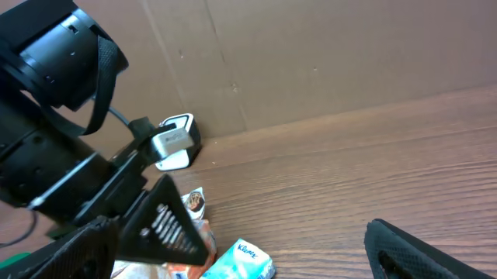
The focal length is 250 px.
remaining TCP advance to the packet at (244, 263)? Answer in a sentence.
In the gripper's forward direction, the gap from the tips to the packet at (244, 263) measures 11.6 cm.

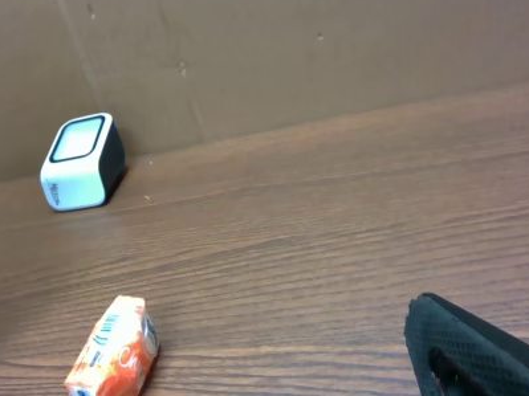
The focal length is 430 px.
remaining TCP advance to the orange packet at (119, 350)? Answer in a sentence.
In the gripper's forward direction, the gap from the tips to the orange packet at (119, 350) measures 13.1 cm.

